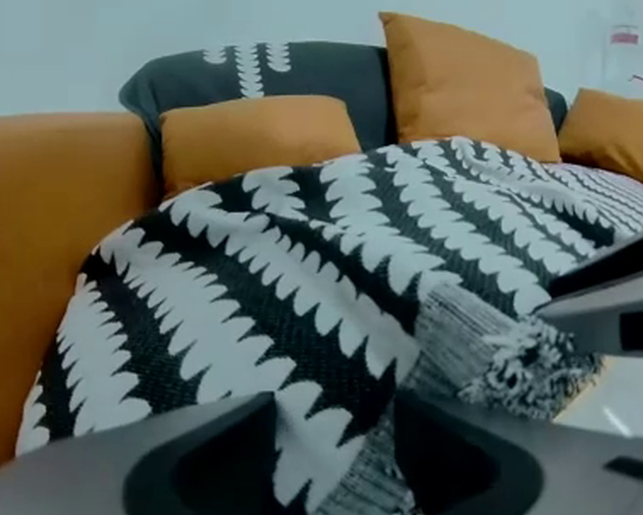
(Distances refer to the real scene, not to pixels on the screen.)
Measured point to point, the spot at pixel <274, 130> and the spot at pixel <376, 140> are 24.3 cm apart.
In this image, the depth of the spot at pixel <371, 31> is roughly 51.1 cm.
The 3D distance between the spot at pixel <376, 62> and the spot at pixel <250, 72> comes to 27.9 cm.
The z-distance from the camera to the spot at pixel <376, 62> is 49.7 cm.
